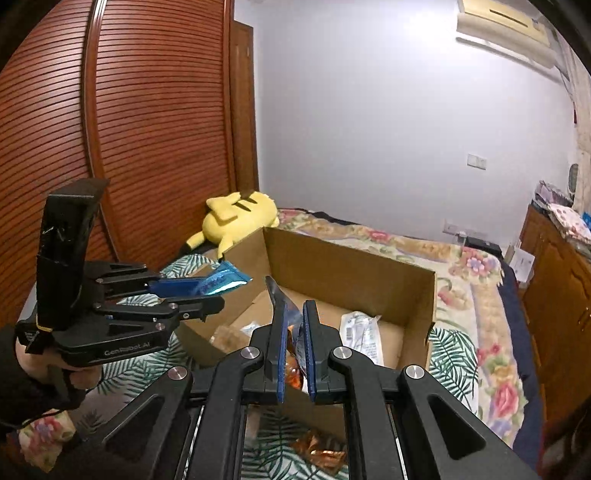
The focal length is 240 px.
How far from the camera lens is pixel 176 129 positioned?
80.8 cm

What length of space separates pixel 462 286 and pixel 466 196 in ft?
3.591

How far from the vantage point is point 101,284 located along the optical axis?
0.146m

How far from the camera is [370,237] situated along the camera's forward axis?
1189mm

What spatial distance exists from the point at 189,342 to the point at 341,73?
6.543 feet

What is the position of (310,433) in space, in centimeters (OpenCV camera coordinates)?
(1.7, 21.6, 19.7)

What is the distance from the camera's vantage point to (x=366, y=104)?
1.565 m

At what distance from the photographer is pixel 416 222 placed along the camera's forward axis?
1.816m

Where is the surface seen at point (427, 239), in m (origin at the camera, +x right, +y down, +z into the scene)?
(1.150, -0.014, 1.825)

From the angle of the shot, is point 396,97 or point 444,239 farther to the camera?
point 444,239

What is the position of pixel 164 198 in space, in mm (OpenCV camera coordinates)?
(-533, -170, 844)

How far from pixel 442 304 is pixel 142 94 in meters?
1.367

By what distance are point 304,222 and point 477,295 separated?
957 mm

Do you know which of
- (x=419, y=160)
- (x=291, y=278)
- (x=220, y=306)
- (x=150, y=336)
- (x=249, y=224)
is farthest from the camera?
(x=419, y=160)

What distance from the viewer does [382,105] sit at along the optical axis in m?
1.511

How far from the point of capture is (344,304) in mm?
400

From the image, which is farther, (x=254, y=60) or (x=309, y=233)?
(x=254, y=60)

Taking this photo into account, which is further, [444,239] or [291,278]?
[444,239]

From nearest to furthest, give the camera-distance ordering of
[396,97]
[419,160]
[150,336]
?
[150,336]
[396,97]
[419,160]

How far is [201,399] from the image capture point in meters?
0.058

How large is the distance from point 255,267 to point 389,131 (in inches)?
65.98

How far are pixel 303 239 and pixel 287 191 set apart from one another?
6.342 feet

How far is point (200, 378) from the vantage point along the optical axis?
0.064 metres
